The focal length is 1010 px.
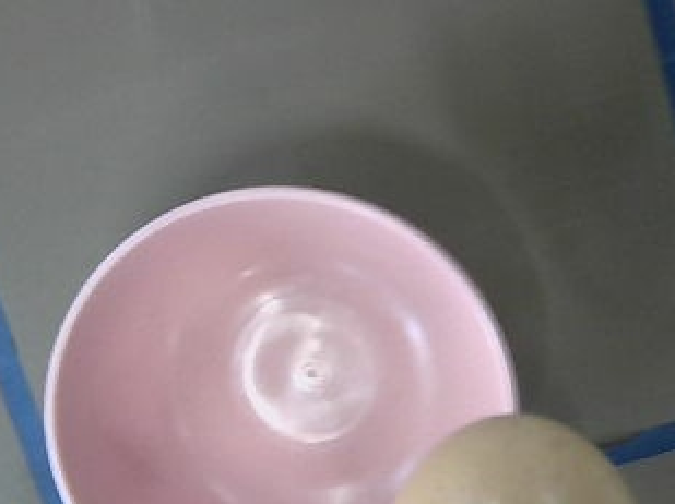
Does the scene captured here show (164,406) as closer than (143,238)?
No

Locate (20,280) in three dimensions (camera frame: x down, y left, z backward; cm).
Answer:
(1.0, 10.5, -35.0)

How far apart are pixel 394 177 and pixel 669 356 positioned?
0.108 meters

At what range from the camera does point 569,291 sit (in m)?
0.326

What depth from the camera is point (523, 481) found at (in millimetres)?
149

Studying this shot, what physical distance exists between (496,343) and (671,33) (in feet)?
0.384

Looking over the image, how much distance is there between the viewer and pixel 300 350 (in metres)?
0.330

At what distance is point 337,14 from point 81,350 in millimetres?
129

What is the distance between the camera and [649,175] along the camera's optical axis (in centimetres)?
31.7

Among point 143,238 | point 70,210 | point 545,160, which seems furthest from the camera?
point 70,210

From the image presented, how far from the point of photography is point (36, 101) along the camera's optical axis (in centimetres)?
34.0

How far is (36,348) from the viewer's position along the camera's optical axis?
0.353 meters

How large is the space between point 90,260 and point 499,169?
13.9cm

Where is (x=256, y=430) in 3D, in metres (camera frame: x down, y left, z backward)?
(0.059, 0.026, -0.335)

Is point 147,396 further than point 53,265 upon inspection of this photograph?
No

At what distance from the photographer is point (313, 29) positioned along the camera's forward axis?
325 mm

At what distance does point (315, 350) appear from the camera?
1.080ft

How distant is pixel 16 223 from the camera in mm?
347

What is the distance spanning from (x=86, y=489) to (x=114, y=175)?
0.102 m

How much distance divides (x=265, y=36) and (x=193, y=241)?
75mm

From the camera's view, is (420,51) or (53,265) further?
(53,265)

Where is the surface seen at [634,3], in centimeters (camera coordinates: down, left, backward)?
(-7.8, -9.3, -31.0)

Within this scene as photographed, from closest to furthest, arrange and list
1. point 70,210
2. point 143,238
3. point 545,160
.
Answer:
point 143,238, point 545,160, point 70,210
